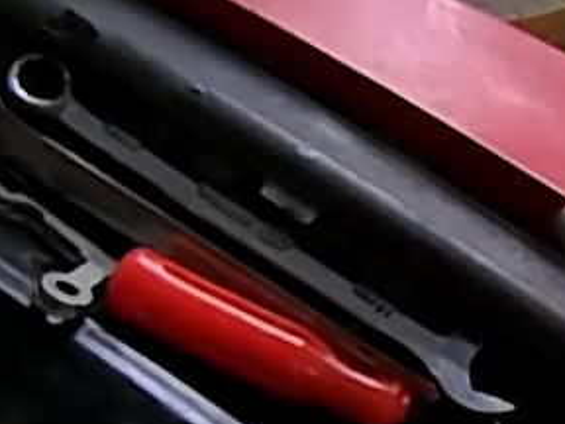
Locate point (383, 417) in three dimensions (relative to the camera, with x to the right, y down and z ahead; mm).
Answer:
(29, 59, 317)

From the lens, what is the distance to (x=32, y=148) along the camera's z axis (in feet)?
1.176

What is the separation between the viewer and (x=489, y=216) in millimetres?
340

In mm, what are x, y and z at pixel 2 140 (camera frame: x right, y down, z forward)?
(-91, -23, 361)

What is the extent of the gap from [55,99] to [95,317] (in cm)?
7.6

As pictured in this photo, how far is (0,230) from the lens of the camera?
0.347 m

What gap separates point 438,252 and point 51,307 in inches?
4.57

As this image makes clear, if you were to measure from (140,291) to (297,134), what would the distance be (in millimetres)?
69

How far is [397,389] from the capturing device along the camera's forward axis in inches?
12.53

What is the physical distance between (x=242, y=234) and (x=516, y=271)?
8.3cm

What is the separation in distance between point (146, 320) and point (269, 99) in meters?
0.083

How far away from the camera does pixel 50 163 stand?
1.173 feet

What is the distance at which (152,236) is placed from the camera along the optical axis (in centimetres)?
34.8

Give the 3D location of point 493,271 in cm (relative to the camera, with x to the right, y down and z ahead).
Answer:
(6.2, 1.8, 32.8)

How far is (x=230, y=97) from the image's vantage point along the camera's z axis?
0.349 meters

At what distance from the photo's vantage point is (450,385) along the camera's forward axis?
314mm

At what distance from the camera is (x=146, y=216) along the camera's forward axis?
35.0 centimetres

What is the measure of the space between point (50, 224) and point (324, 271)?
8.9 cm
